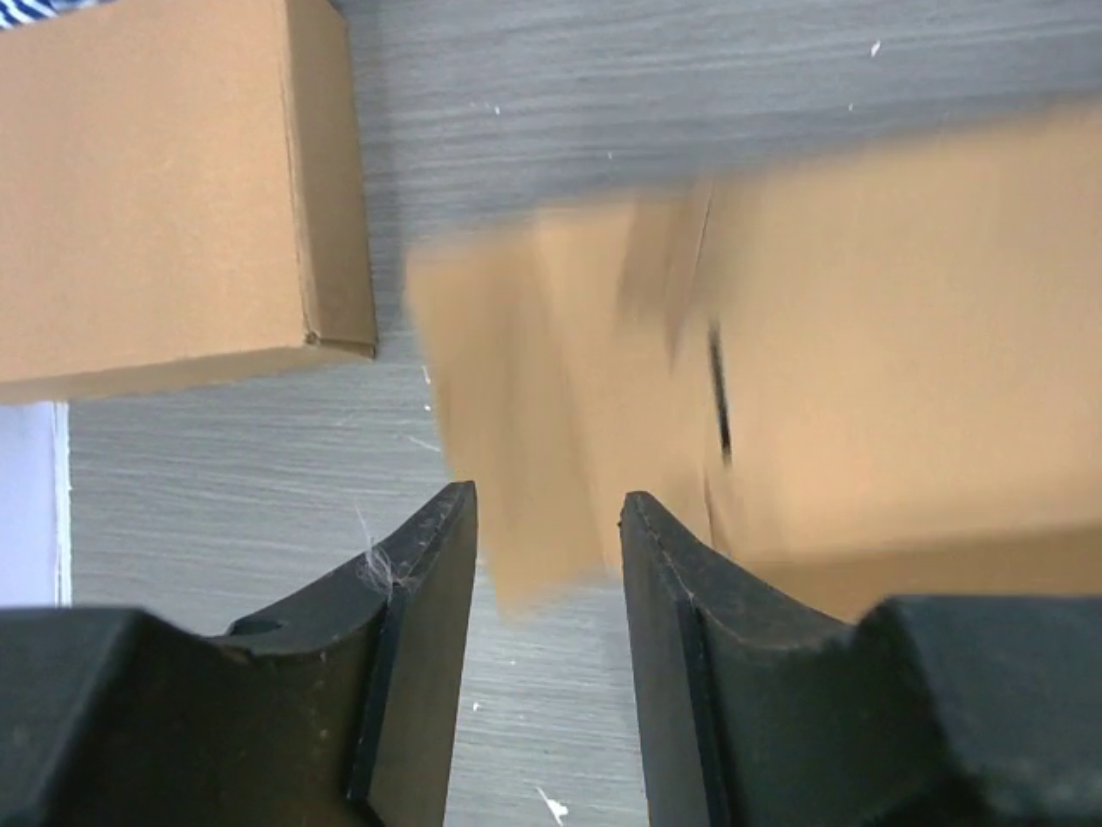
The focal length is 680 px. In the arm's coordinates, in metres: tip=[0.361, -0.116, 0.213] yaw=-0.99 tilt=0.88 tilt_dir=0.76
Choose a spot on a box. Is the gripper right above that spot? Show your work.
Box: pixel (181, 180)
Going straight down, the gripper lands at: (624, 445)
Gap right in the picture ≈ -0.213 m
Gap up in the picture ≈ 0.126 m
Picture right, in the arm's axes = (cos(yaw), sin(yaw)) = (cos(-0.99), sin(-0.99)) = (0.549, -0.836)
Picture up, in the arm's axes = (-sin(yaw), cos(yaw)) = (0.836, 0.549)
Move = gap right × picture right + gap up × picture up = -0.213 × (0.549, -0.836) + 0.126 × (0.836, 0.549) = (-0.012, 0.247) m
Target = tip + move = (0.361, -0.116) + (-0.012, 0.247) = (0.349, 0.131) m
Distance to move = √((-0.012)² + 0.247²) = 0.247 m
Lined up (within 0.02 m)? 0.247 ≥ 0.02, so no
